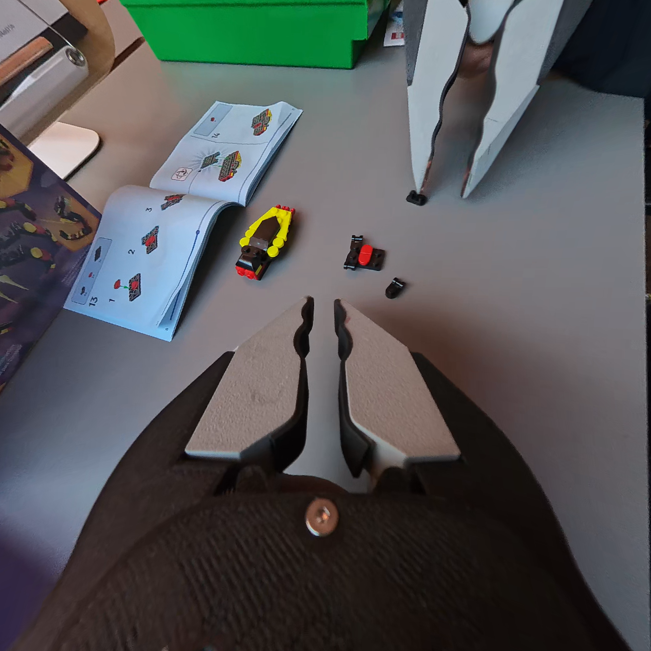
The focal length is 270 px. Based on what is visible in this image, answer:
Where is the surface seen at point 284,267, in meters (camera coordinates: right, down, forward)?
(-0.030, -0.043, 0.203)

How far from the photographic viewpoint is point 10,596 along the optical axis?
0.140 metres

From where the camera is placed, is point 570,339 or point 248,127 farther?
point 248,127

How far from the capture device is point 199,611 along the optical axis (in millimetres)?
40

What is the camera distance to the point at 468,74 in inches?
8.11

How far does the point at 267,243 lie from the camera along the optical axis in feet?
0.640

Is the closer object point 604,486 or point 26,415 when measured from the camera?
point 604,486

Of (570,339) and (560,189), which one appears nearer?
(570,339)

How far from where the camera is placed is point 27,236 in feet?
0.595

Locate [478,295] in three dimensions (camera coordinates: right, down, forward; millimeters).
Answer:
(98, -19, 176)

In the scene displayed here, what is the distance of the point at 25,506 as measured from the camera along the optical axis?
6.16 inches

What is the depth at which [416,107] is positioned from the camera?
7.05 inches

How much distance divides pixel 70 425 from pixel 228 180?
0.214m

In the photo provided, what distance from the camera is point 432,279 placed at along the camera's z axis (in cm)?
18.5

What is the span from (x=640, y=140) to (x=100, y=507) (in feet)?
1.215

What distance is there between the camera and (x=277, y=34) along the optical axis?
0.939 feet

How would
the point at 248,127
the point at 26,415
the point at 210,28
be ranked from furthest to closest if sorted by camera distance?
the point at 210,28 > the point at 248,127 > the point at 26,415

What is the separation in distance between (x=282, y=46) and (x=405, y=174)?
0.219 metres

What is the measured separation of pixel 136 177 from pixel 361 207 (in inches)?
8.83

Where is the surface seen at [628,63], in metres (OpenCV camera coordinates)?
(0.234, -0.203, 0.213)

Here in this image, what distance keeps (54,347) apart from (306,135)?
0.895ft

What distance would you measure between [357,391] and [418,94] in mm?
198

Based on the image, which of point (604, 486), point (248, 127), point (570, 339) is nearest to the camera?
point (604, 486)
